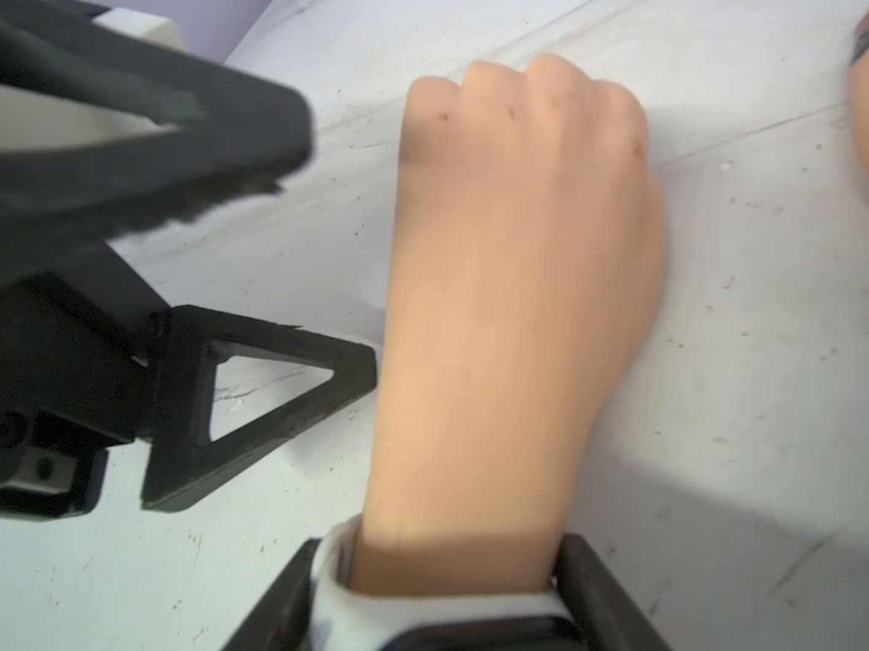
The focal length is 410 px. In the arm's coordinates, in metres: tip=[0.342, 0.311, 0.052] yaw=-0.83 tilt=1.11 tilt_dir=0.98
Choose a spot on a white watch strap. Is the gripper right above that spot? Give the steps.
White watch strap: pixel (358, 622)
Spot straight below the gripper: (441, 561)
Error right in the picture: about -0.002 m
Error up in the picture: about -0.011 m
Picture right, in the arm's axes = (cos(yaw), sin(yaw)) = (cos(-0.83), sin(-0.83)) = (0.675, -0.738)
Picture up, in the arm's axes = (-sin(yaw), cos(yaw)) = (0.738, 0.675)
Move = error right * picture right + error up * picture up = -0.002 * (0.675, -0.738) + (-0.011) * (0.738, 0.675) = (-0.009, -0.006) m
New position = tip + move = (0.342, 0.311) + (-0.009, -0.006) = (0.333, 0.305) m
Distance to move = sqrt((-0.009)^2 + (-0.006)^2) = 0.011 m
Lined up (within 0.02 m)? 0.011 < 0.02, so yes
